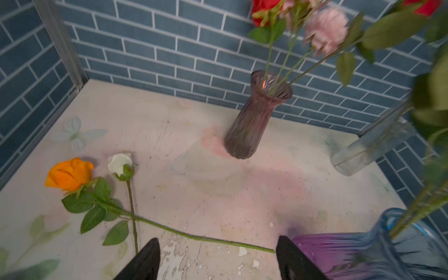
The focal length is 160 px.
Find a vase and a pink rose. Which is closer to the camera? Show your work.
Vase: at (245, 133), depth ~ 42.8 cm
Pink rose: at (325, 29), depth ~ 28.0 cm
Comparison: 28.0 < 42.8
Closer: pink rose
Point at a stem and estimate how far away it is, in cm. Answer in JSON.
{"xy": [128, 182], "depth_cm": 36.6}
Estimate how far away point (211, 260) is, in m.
0.32
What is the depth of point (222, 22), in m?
0.44
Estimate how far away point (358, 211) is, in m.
0.48
